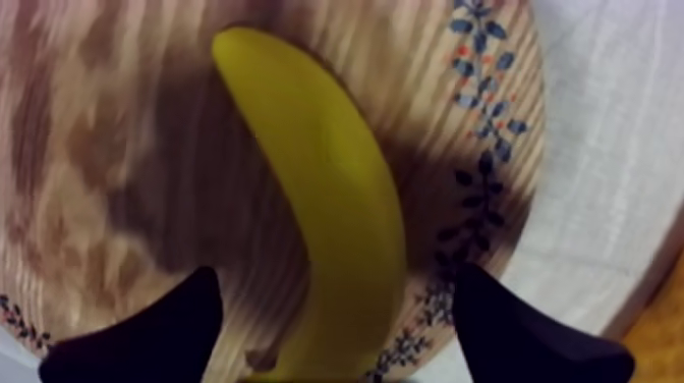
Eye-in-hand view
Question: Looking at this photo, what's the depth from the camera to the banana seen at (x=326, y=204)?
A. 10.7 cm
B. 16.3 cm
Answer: A. 10.7 cm

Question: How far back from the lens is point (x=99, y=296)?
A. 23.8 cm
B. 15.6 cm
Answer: B. 15.6 cm

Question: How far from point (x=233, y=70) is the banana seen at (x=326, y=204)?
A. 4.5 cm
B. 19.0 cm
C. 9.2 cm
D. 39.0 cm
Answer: A. 4.5 cm

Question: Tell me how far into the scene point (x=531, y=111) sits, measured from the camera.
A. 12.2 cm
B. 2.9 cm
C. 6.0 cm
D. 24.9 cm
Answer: A. 12.2 cm

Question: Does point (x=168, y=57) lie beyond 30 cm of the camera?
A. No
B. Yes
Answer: A. No

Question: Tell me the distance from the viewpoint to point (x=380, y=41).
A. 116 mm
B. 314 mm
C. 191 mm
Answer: A. 116 mm

